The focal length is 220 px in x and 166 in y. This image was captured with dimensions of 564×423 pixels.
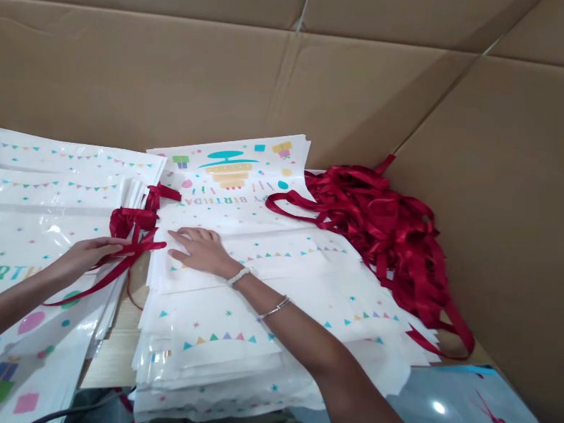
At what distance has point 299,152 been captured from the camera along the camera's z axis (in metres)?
0.620

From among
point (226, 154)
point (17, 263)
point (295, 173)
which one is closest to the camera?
point (17, 263)

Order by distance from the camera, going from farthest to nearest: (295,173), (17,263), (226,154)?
(295,173) → (226,154) → (17,263)

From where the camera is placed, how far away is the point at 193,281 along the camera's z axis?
0.366 meters

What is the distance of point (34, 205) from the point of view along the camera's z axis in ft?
1.171

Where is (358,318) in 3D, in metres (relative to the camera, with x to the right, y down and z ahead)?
(0.124, 0.240, 0.414)

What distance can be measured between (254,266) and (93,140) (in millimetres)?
547

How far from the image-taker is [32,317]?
10.72 inches

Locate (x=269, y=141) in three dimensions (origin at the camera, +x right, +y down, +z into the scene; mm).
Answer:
(-34, -235, 572)

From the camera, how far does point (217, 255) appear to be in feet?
1.253

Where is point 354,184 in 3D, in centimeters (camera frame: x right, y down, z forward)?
(18.8, -9.8, 66.5)

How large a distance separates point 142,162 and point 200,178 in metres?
0.167

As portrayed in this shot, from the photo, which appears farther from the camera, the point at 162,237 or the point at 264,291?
the point at 162,237

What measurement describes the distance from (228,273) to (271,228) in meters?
0.188

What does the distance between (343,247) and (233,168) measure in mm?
386

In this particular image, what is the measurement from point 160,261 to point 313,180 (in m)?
0.493

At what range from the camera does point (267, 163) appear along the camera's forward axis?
0.629 m

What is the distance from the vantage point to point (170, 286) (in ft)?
1.153

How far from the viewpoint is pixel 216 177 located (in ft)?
2.025

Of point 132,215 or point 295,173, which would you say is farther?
point 295,173

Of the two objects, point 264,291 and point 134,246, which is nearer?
point 264,291

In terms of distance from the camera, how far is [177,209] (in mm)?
503

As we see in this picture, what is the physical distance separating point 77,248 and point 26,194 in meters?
0.261
